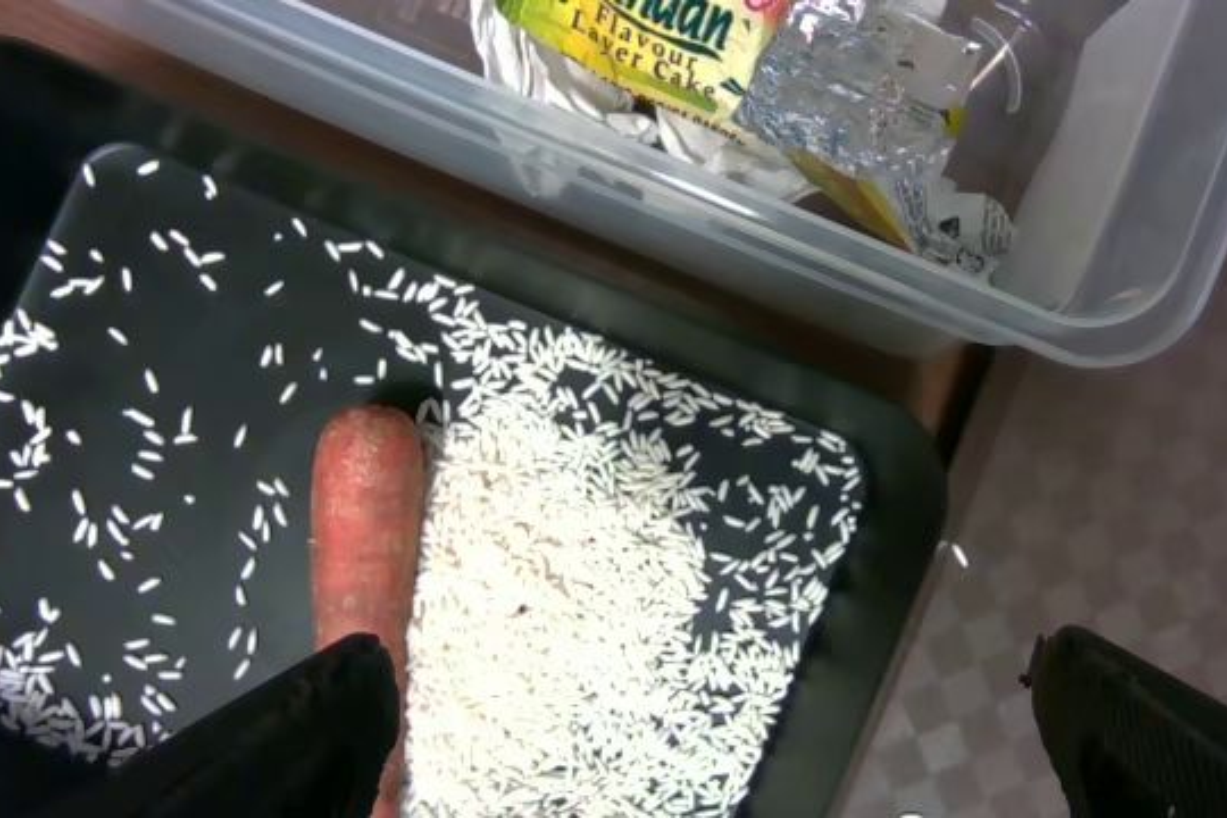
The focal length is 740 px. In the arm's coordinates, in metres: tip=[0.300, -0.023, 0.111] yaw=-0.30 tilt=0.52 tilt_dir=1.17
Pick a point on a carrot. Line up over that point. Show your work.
Carrot: at (369, 451)
Going straight down, the gripper lands at: (682, 552)
Error right in the image ≈ -0.080 m
Error up in the image ≈ 0.028 m
Image right, in the arm's axes = (cos(yaw), sin(yaw)) = (cos(-0.30), sin(-0.30)) = (0.955, -0.296)
Image up, in the arm's axes = (-sin(yaw), cos(yaw)) = (0.296, 0.955)
Move = error right × image right + error up × image up = -0.080 × (0.955, -0.296) + 0.028 × (0.296, 0.955) = (-0.068, 0.050) m
New position = tip + move = (0.300, -0.023) + (-0.068, 0.050) = (0.232, 0.027) m
Length of the move = √((-0.068)² + 0.050²) = 0.084 m
Lined up already (within 0.02 m)? 0.084 ≥ 0.02, so no
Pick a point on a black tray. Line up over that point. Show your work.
Black tray: at (55, 112)
Going straight down, the gripper lands at: (682, 552)
Error right in the image ≈ -0.177 m
Error up in the image ≈ 0.122 m
Image right, in the arm's axes = (cos(yaw), sin(yaw)) = (cos(-0.30), sin(-0.30)) = (0.955, -0.296)
Image up, in the arm's axes = (-sin(yaw), cos(yaw)) = (0.296, 0.955)
Move = error right × image right + error up × image up = -0.177 × (0.955, -0.296) + 0.122 × (0.296, 0.955) = (-0.133, 0.169) m
New position = tip + move = (0.300, -0.023) + (-0.133, 0.169) = (0.167, 0.146) m
Length of the move = √((-0.133)² + 0.169²) = 0.215 m
Lined up already (within 0.02 m)? 0.215 ≥ 0.02, so no
